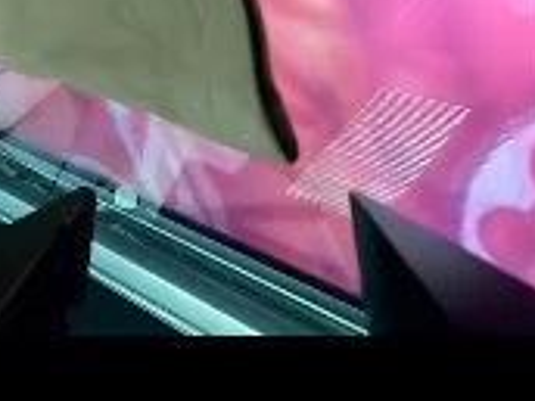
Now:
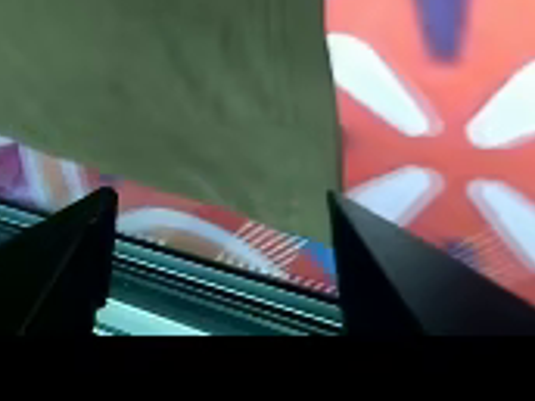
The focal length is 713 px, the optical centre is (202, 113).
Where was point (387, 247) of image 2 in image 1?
on the gripper
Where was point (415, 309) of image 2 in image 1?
on the gripper
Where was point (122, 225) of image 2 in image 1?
[124, 180]
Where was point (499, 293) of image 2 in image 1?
on the gripper
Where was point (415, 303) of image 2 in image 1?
on the gripper
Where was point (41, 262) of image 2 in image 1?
on the gripper
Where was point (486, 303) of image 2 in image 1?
on the gripper
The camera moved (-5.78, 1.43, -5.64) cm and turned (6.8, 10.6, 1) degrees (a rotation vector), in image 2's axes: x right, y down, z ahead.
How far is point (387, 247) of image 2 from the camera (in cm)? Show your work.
Same point in image 1: it moves with the camera, so can't triangulate
Depth ≈ 13.2 cm
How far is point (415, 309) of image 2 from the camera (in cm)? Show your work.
Same point in image 1: it moves with the camera, so can't triangulate
Depth ≈ 11.3 cm
